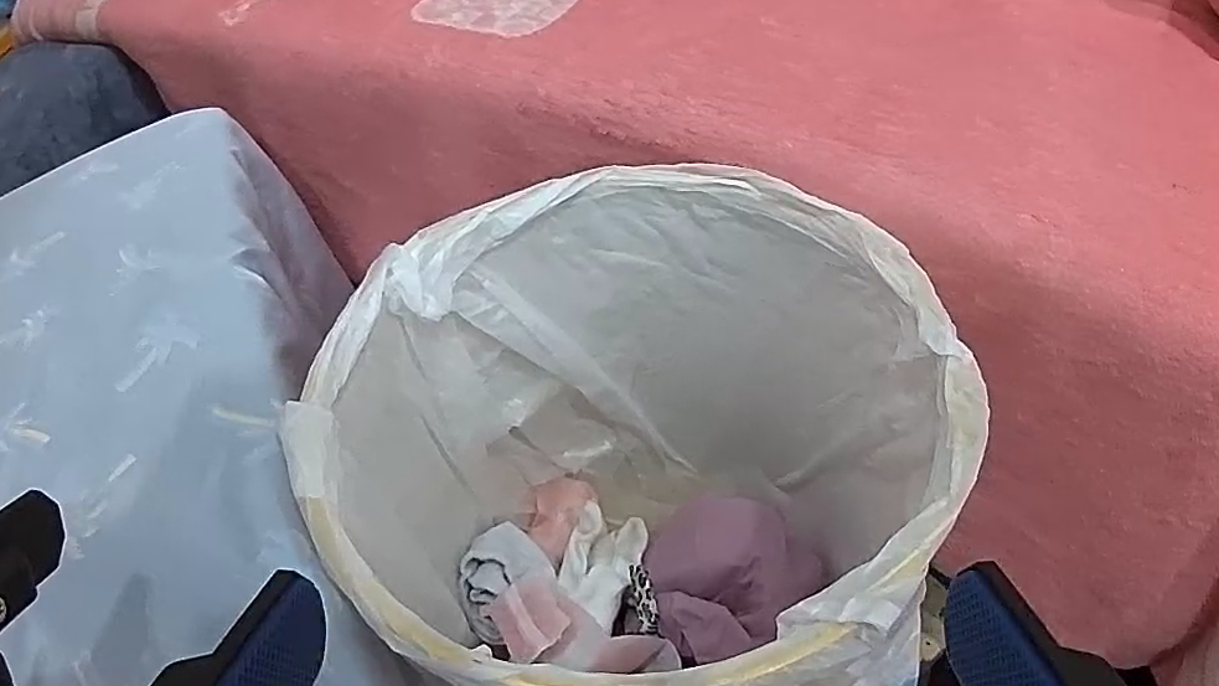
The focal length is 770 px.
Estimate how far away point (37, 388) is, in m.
0.298
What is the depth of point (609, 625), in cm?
37.9
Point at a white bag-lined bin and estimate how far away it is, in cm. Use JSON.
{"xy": [661, 338], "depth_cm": 40.8}
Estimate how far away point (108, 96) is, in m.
0.679
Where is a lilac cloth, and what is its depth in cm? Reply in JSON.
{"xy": [723, 567], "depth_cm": 37.1}
